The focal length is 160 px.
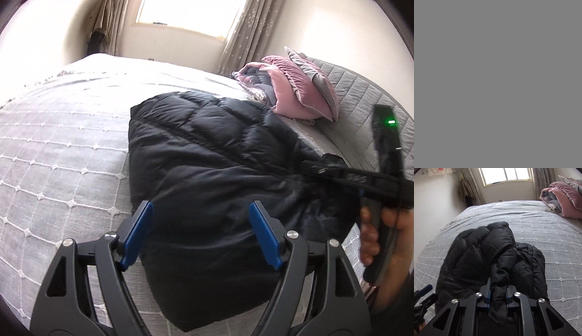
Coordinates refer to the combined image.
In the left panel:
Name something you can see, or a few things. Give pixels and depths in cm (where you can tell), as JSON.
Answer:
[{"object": "grey quilted bed", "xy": [56, 134]}, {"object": "black puffer jacket", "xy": [207, 160], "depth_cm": 18.1}, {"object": "grey padded headboard", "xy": [362, 93]}]

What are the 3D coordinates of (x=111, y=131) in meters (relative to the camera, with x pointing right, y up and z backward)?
(-0.208, 0.075, -0.323)

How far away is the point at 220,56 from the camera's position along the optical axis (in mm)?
2065

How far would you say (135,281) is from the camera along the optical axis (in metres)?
0.143

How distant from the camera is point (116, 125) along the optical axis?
0.343m

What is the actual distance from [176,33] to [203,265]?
8.515 ft

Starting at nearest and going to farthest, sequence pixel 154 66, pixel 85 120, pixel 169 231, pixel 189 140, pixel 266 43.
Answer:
1. pixel 169 231
2. pixel 189 140
3. pixel 85 120
4. pixel 154 66
5. pixel 266 43

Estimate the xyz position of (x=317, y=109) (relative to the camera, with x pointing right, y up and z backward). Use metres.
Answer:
(0.776, 0.362, -0.810)

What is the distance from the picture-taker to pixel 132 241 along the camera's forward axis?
2.85 inches

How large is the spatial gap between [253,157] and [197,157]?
2.97 inches

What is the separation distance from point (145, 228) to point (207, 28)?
2.764 metres

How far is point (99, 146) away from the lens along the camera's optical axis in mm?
283

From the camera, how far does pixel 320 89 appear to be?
2.450 ft

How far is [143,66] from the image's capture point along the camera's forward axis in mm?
919

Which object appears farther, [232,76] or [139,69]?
[232,76]

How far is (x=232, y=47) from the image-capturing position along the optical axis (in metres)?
1.857

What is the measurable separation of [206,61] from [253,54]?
0.755m

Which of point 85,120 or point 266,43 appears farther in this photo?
point 266,43
